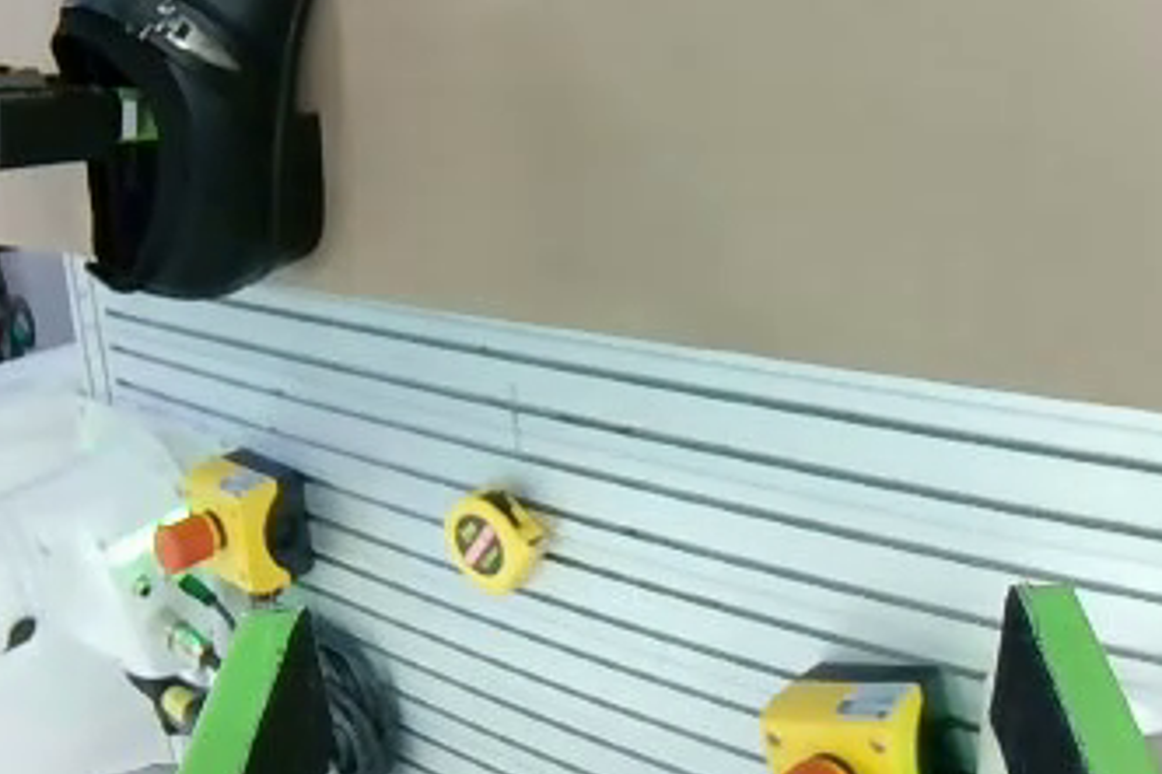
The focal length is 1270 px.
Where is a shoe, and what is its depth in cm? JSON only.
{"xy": [187, 12], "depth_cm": 49.0}
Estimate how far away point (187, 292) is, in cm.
52.2
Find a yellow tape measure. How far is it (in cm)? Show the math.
Location: (495, 537)
Opposite edges: (458, 504), (527, 573)
Size in pixels = √((527 − 458)² + (573 − 504)²) = 98 px
Actual size ≈ 5.8 cm
Distance from the camera = focal length × actual size / size in pixels = 1270 × 5.8 / 98 = 75.2 cm
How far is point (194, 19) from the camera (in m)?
0.492
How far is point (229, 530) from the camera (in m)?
0.836
